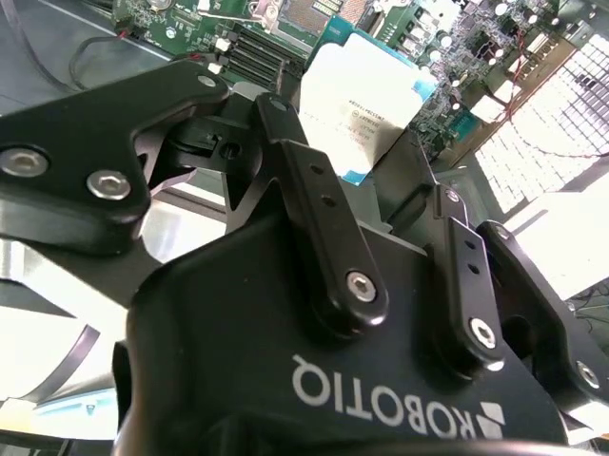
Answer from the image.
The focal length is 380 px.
The estimated depth of the spot at pixel (487, 213) from the camera is 28.4 centimeters.
The camera is separated from the spot at pixel (300, 56) by 30.2 centimeters.
Looking through the camera, the spot at pixel (150, 144) is about 8.0 centimeters away.
The spot at pixel (518, 117) is at a depth of 29.4 centimeters.
The camera sees the spot at pixel (177, 106) at a depth of 8.3 centimeters.
From the lens, the spot at pixel (157, 179) is about 10.0 centimeters away.
The distance separating the spot at pixel (177, 106) and the spot at pixel (518, 117) is roughly 29.4 centimeters.
